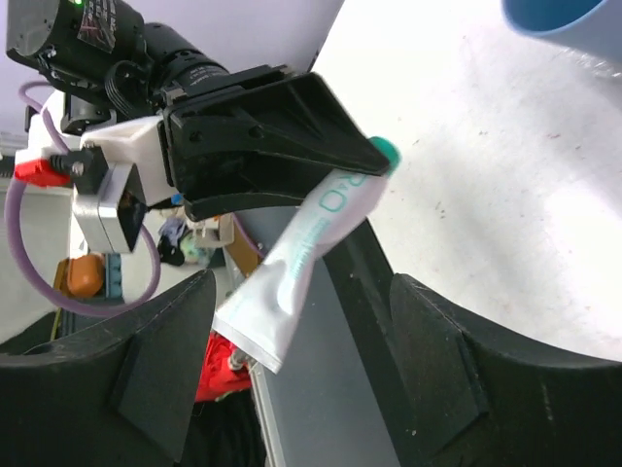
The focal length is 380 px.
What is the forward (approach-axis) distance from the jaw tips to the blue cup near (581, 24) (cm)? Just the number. 17.0
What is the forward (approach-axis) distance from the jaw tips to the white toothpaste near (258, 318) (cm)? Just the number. 2.1
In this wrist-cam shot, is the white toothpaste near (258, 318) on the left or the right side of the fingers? left
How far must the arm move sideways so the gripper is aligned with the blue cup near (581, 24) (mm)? right by 174
